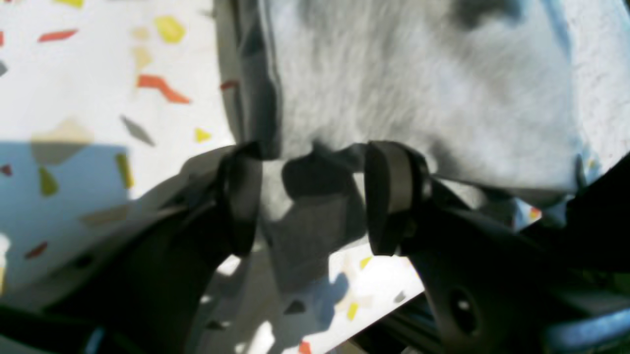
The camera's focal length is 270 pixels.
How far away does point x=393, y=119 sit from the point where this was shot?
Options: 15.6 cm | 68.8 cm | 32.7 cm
15.6 cm
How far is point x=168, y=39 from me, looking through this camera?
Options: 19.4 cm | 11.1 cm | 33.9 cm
11.1 cm
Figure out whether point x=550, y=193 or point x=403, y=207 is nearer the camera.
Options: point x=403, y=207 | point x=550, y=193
point x=403, y=207
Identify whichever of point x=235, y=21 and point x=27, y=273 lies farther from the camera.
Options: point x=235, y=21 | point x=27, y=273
point x=235, y=21
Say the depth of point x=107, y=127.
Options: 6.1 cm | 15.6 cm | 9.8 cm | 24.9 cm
9.8 cm
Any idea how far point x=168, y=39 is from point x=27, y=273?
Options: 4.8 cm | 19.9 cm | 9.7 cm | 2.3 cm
9.7 cm
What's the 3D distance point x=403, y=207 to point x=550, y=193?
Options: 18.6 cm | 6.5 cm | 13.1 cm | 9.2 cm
18.6 cm
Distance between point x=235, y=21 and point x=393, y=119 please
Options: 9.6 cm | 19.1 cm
9.6 cm
